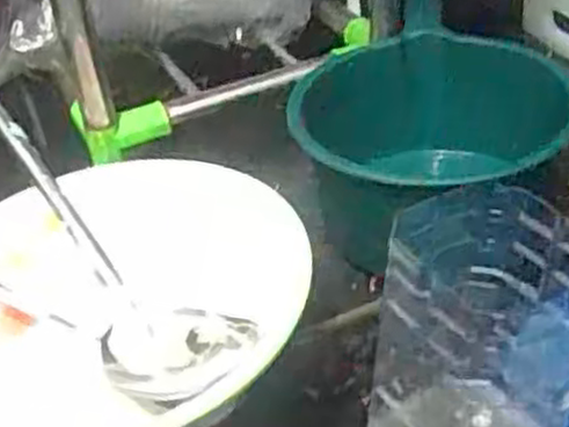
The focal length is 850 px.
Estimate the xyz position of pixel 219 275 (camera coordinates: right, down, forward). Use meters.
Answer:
(-0.038, 0.037, 0.510)

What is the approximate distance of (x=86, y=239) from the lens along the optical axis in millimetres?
528

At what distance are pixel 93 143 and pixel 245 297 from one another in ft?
0.511

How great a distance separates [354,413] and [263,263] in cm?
14.0

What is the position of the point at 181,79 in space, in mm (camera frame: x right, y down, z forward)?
(-79, -103, 653)

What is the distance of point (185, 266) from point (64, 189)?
0.100 metres

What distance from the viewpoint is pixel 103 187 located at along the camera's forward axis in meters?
0.555

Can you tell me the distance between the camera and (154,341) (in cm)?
49.0

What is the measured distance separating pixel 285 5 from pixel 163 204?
0.674ft

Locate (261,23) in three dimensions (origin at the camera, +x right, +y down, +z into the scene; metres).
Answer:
(-0.018, -0.147, 0.653)

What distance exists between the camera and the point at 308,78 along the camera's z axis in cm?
59.5

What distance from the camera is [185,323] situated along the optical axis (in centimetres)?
49.8

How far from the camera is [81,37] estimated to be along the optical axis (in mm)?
520

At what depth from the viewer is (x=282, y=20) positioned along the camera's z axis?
655mm

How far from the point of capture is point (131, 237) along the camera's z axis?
1.756 feet

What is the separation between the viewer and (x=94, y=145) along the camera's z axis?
56.7 centimetres

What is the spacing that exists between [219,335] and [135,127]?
0.553 ft

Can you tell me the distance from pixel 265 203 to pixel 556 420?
0.215 m
